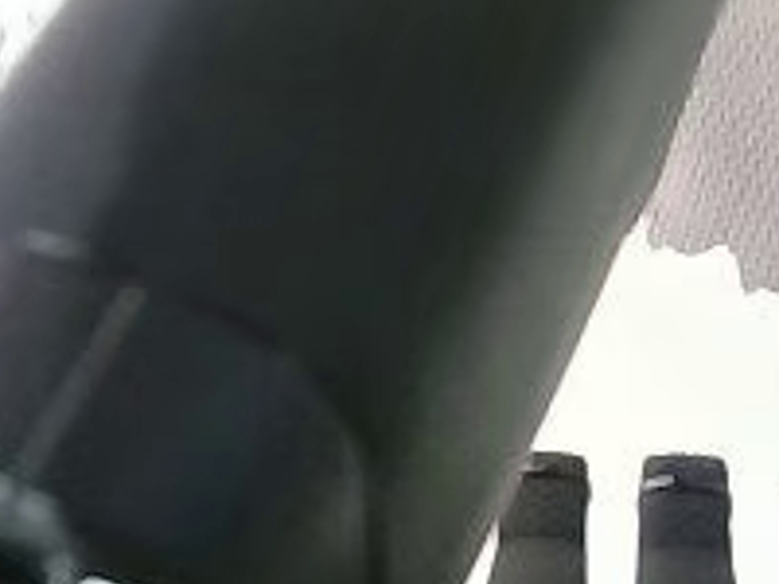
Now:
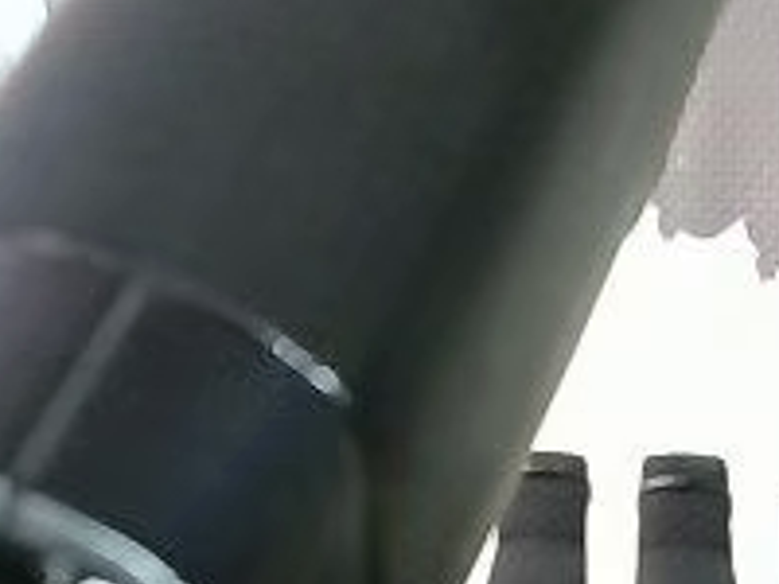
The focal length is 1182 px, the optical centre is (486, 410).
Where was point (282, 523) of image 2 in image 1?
on the gripper
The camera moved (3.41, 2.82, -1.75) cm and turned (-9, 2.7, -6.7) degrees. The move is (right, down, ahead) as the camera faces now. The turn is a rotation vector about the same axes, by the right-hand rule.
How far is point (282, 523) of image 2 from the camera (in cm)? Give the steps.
Match in image 1: it moves with the camera, so can't triangulate
Depth ~ 5.3 cm
